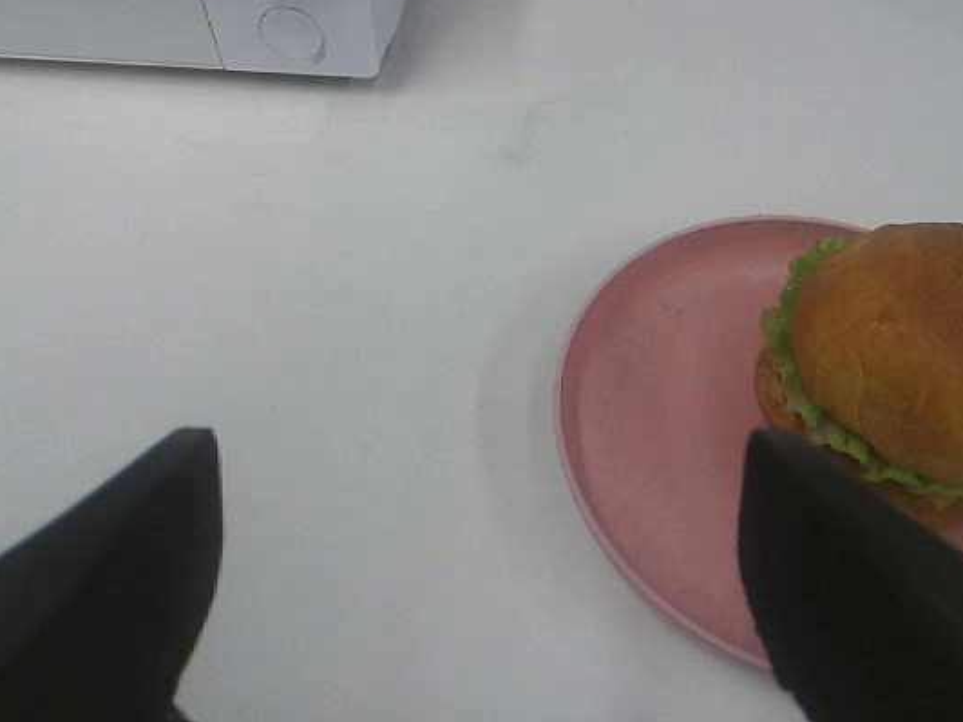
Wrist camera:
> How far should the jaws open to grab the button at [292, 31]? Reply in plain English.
The button at [292, 31] is approximately 3.7 centimetres in width.
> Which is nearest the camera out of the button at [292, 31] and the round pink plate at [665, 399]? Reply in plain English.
Weighing the button at [292, 31] against the round pink plate at [665, 399] for camera distance, the nearer is the round pink plate.
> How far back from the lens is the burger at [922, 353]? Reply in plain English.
Along the camera's viewing axis, the burger at [922, 353] is 30.9 centimetres out.
